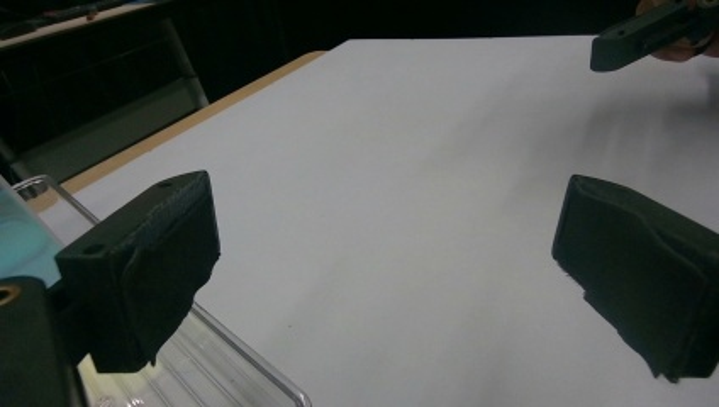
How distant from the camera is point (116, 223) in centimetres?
6.8

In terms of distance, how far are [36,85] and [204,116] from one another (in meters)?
1.389

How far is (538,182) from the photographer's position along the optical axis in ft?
0.853

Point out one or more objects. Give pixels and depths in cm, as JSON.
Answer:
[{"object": "tray", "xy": [222, 365], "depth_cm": 18.7}, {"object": "phone", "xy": [21, 246], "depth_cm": 22.6}]

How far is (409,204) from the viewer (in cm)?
26.4

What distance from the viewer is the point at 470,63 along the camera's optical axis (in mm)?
468

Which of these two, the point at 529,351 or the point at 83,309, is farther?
the point at 529,351

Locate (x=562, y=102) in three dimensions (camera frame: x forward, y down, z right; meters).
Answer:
(0.349, -0.097, 0.193)

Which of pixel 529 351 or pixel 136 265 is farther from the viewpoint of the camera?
pixel 529 351

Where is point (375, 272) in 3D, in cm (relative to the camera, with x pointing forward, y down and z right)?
(22.0, 4.1, 1.0)

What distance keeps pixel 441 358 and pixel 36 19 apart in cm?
159.0

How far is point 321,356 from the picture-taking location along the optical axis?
18.2cm

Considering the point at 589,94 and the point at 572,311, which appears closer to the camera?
the point at 572,311

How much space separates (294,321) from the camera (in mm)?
201

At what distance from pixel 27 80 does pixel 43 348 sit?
1878 mm

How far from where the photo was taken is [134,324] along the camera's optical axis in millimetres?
63

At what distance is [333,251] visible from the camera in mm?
240

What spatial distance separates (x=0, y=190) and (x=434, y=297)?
26.1cm
